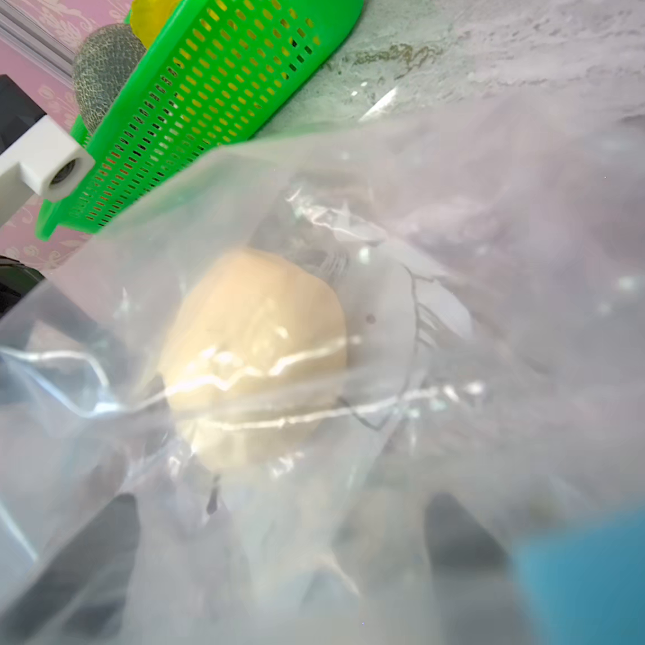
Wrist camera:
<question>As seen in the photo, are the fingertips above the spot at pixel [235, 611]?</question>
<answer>yes</answer>
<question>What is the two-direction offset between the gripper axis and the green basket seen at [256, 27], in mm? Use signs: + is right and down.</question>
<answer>(-16, -125)</answer>
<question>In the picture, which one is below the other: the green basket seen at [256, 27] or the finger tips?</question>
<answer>the finger tips</answer>
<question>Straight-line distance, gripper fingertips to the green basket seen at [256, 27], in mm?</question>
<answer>253</answer>
